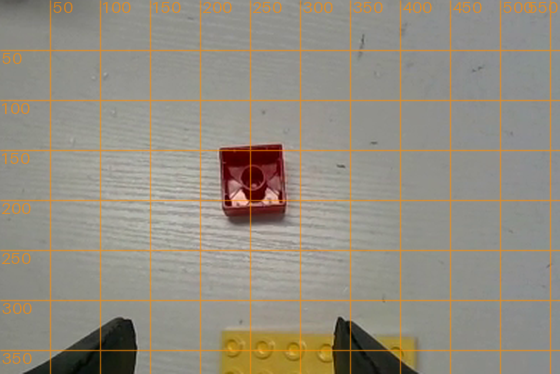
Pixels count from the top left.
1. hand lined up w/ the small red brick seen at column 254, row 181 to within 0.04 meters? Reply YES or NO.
NO
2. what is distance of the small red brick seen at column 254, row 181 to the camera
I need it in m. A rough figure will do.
around 0.29 meters
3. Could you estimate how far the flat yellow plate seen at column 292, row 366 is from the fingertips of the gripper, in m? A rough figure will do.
around 0.13 meters
